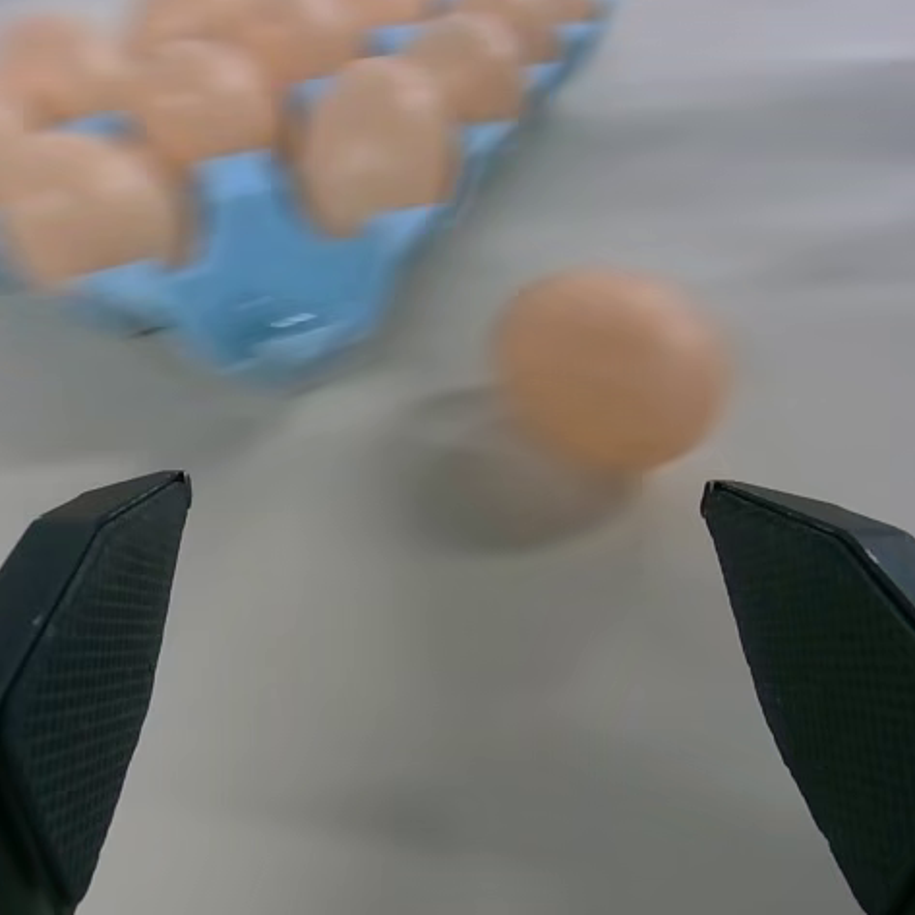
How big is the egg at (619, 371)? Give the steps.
True span ≈ 4.5 cm
Opposite edges: (496, 371), (728, 371)
Apparent span = 728 − 496 = 232 px
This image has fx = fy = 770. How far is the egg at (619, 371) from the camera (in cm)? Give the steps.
Depth = focal length × true span ÷ apparent span = 770 × 4.5 ÷ 232 = 14.9 cm
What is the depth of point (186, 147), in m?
0.191
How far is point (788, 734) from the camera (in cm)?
8.1
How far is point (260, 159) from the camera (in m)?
0.186
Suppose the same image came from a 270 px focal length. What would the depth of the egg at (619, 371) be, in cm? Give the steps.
Depth = focal length × true span ÷ apparent span = 270 × 4.5 ÷ 232 = 5.2 cm
